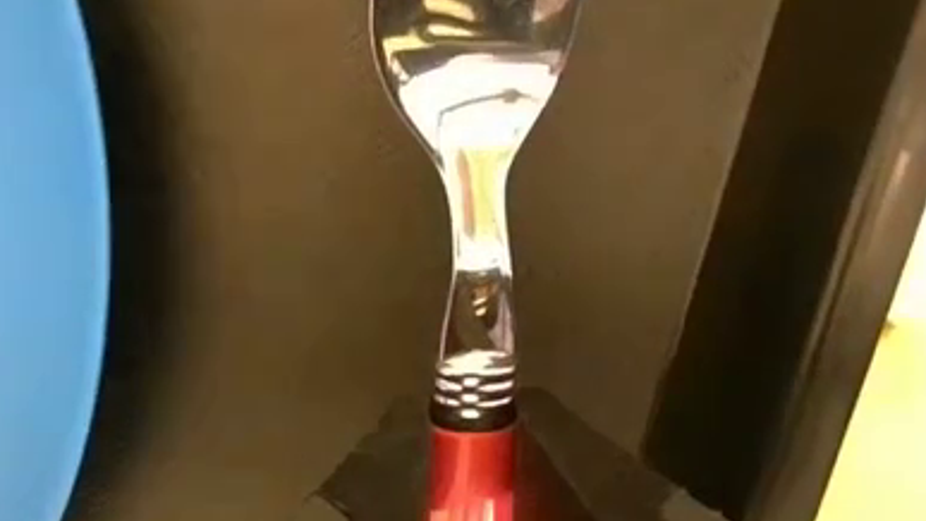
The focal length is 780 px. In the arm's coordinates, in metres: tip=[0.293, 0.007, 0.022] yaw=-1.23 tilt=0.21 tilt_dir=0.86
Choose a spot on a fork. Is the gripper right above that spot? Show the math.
Fork: at (477, 13)
Going straight down, the gripper lands at: (457, 384)
Offset right in the image ≈ 0.001 m
Offset up in the image ≈ 0.057 m
Image right, in the arm's axes = (cos(yaw), sin(yaw)) = (cos(-1.23), sin(-1.23)) = (0.334, -0.942)
Image up, in the arm's axes = (-sin(yaw), cos(yaw)) = (0.942, 0.334)
Move = offset right × image right + offset up × image up = 0.001 × (0.334, -0.942) + 0.057 × (0.942, 0.334) = (0.054, 0.018) m
New position = tip + move = (0.293, 0.007) + (0.054, 0.018) = (0.347, 0.025) m
Length of the move = √(0.054² + 0.018²) = 0.057 m
Lined up (within 0.02 m)? 0.057 ≥ 0.02, so no
